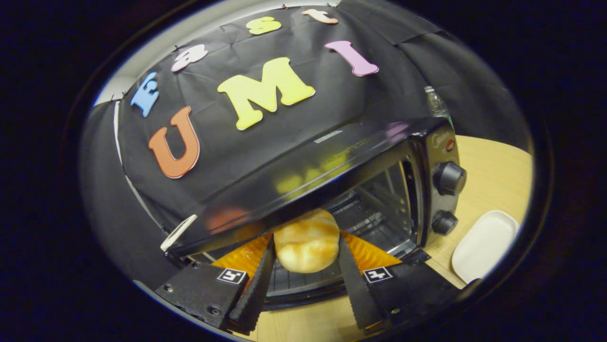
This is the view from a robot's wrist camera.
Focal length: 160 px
How far apart, point to point, are the bun located at (307, 240) and the oven located at (332, 190)? Reply in plain English.
My estimate is 5.2 cm.
I want the one farther from the camera, the point at (226, 134) or the oven located at (332, 190). Reply in plain English.
It's the point at (226, 134).
What's the depth of the bun located at (307, 240) in this frame? Reply in plain English.
Roughly 10.8 cm from the viewpoint.
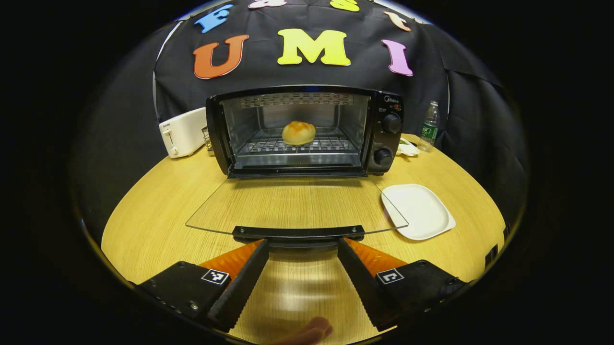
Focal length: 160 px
How far apart, point to point, are the point at (238, 158) and the point at (319, 258)? Reply in plain English.
My estimate is 25.1 cm.
I want the one farther from the camera, the point at (335, 69) or the point at (238, 158). Reply in plain English.
It's the point at (335, 69).
What's the depth of the door handle located at (297, 234) in this frame? Reply in plain English.
Roughly 14.3 cm from the viewpoint.
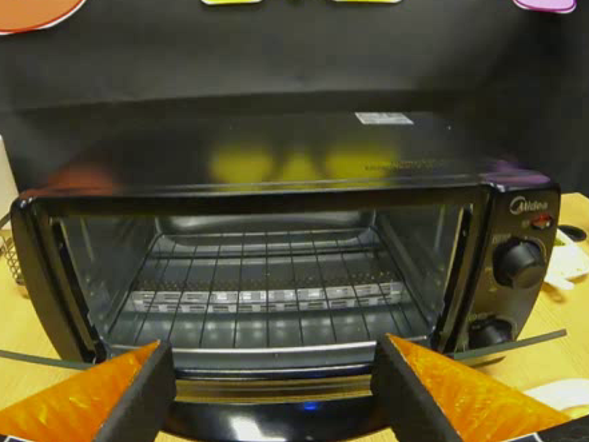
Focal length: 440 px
How far apart, point to point, are the point at (525, 253) and the point at (152, 238)? Reply in plain English.
My estimate is 34.3 cm.
I want the one farther from the camera, the point at (152, 238) or the point at (525, 253). Reply in plain English.
It's the point at (152, 238).
What's the depth of the point at (494, 38) in this frame? Reply in plain English.
Roughly 61.3 cm from the viewpoint.
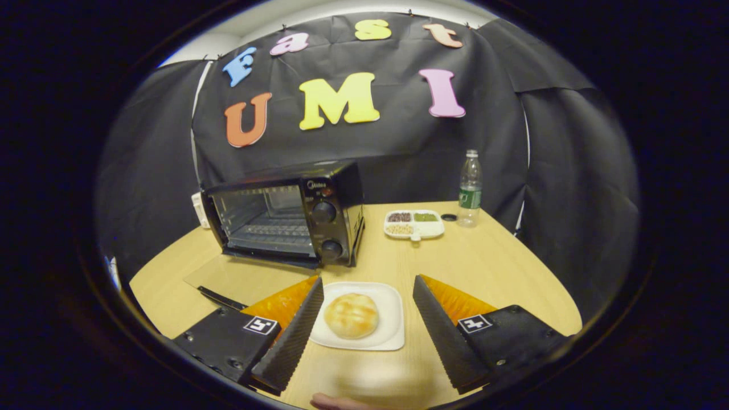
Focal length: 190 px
How far apart, point to point, are the sectioned dish located at (414, 224) and the white square plate located at (393, 318)? Reply in plain English.
My estimate is 30.5 cm.
I want the one farther from the camera, the oven located at (284, 214) or the white square plate located at (393, 318). Reply in plain English.
It's the oven.
What's the depth of the sectioned dish located at (414, 224) in this frame? Reply in plain English.
Roughly 47.4 cm from the viewpoint.
